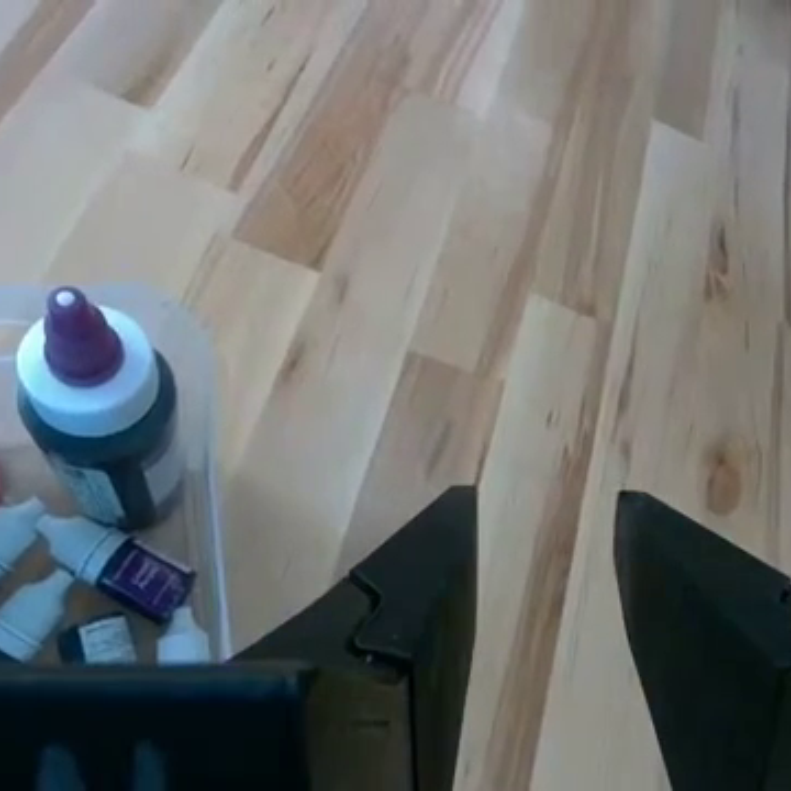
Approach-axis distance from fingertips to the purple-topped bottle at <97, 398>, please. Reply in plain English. For the fingertips to be even with the purple-topped bottle at <97, 398>, the arm must advance 0.05 metres.
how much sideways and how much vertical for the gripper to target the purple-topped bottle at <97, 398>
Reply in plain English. In the wrist camera view, aligning the jaws with the purple-topped bottle at <97, 398> takes a move of 0.10 metres left and 0.00 metres up.
